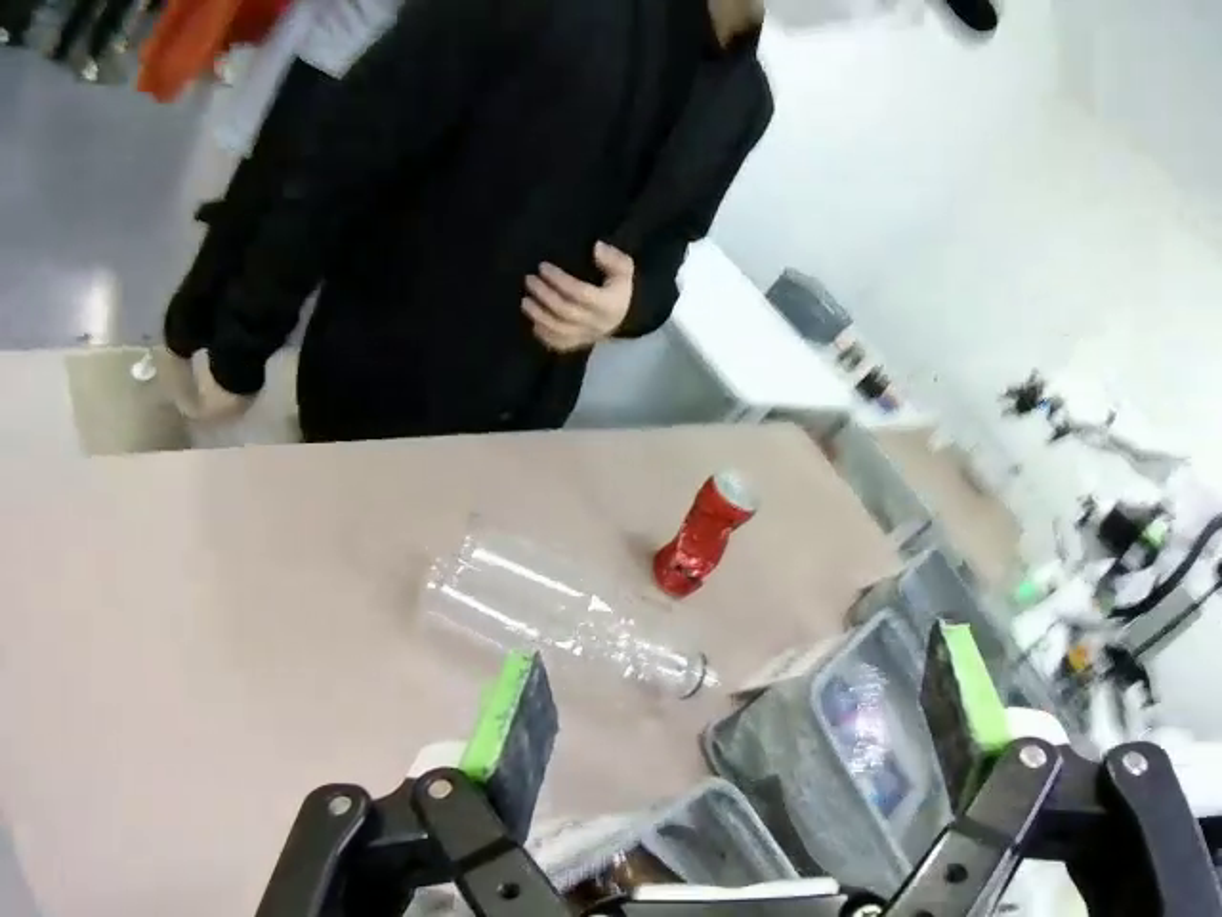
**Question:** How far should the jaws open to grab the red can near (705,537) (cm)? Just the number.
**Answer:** 4.7

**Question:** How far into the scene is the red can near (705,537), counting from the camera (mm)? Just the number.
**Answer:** 616

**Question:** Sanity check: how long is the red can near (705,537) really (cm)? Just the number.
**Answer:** 12.6

